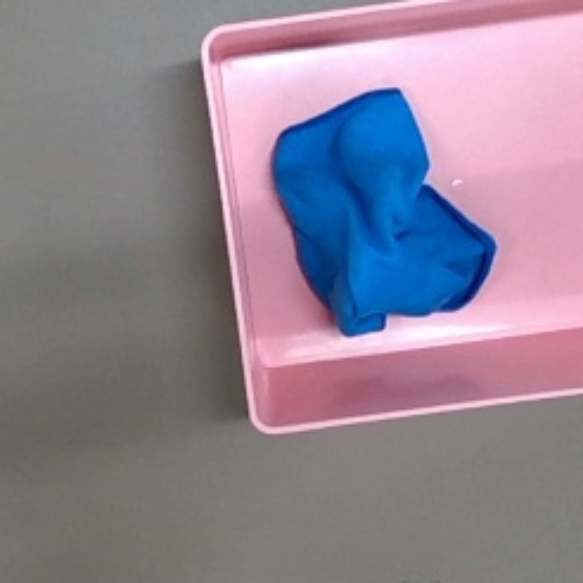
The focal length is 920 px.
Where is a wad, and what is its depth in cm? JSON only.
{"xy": [375, 209], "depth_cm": 55.6}
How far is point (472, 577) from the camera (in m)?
0.67
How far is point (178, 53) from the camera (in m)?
0.60
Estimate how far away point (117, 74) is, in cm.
60.5
